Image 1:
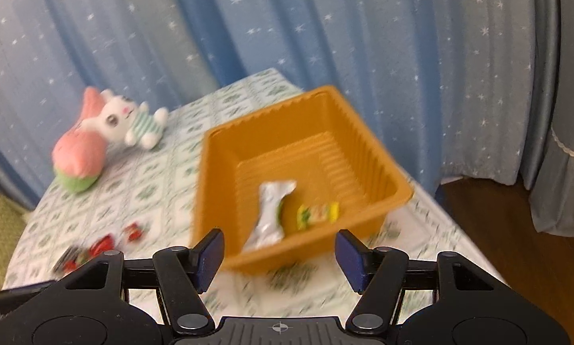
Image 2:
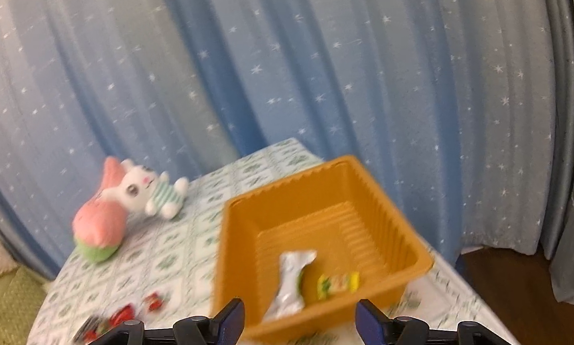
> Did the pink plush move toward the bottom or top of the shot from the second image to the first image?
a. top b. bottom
a
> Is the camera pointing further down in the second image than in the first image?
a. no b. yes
a
